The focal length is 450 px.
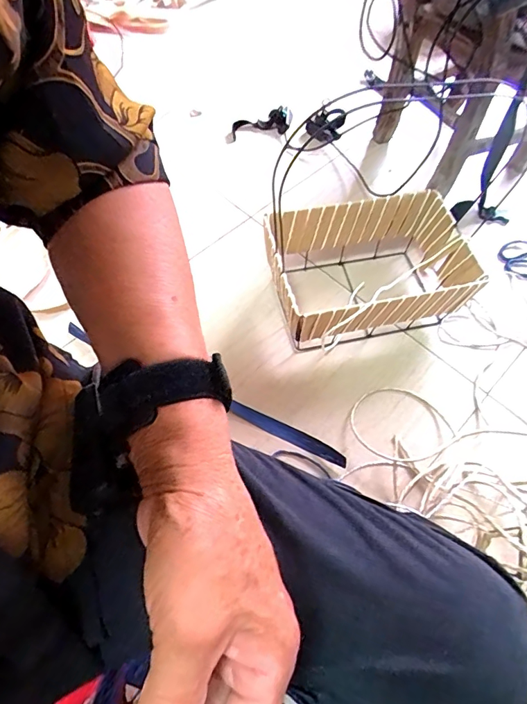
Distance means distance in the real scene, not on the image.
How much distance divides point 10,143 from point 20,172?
0.013 metres

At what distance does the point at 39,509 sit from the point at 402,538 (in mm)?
209

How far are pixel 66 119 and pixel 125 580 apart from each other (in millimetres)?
252

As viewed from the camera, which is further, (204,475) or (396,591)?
(396,591)

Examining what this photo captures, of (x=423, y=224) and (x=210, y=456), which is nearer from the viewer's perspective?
(x=210, y=456)

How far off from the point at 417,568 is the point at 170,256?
0.712ft

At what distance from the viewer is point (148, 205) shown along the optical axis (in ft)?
0.812

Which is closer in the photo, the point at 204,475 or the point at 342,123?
the point at 204,475

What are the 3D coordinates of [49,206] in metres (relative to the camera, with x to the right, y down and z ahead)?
(-0.111, -0.075, 0.233)

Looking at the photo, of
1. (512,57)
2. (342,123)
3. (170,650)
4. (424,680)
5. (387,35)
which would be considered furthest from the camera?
(342,123)

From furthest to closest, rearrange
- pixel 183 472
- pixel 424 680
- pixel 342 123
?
pixel 342 123
pixel 424 680
pixel 183 472

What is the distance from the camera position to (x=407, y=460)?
711 millimetres

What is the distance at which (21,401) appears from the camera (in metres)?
0.254

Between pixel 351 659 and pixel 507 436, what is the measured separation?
56.9cm

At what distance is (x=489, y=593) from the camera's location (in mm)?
246

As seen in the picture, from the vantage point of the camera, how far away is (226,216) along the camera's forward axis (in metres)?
1.036

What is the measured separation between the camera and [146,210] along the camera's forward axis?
24.6 centimetres

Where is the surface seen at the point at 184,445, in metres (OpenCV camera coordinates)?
(-0.036, 0.043, 0.205)

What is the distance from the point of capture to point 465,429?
30.11 inches

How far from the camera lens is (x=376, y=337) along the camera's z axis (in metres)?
0.850

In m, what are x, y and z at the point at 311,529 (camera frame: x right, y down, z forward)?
(0.027, 0.100, 0.253)

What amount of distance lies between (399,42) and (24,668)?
1.122 metres

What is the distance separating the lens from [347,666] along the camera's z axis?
0.233 m
